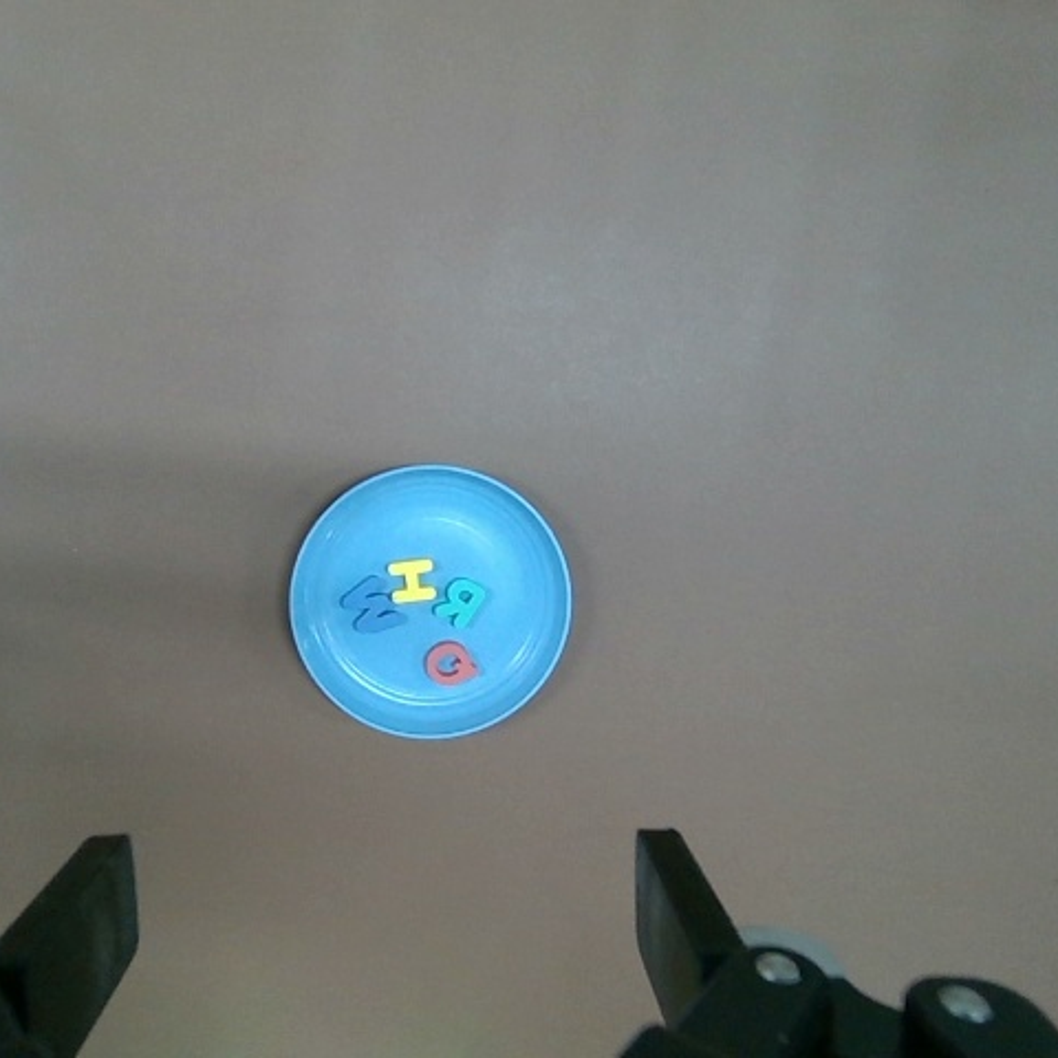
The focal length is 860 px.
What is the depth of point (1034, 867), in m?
0.666
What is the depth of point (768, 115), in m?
0.569
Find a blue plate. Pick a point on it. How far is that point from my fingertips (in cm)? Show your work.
Where the fingertips would meet: pixel (387, 842), depth ≈ 16.4 cm
Blue plate: pixel (519, 662), depth ≈ 61.9 cm
Forward = object depth − fingertip depth = 61.9 − 16.4 = 45.5 cm
Right of the fingertips ≈ 6.6 cm
Down from the fingertips ≈ 3.4 cm
Straight-line distance = √(forward² + right² + down²) = √(45.5² + 6.6² + 3.4²) = 46.1 cm
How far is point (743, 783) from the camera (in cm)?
64.9
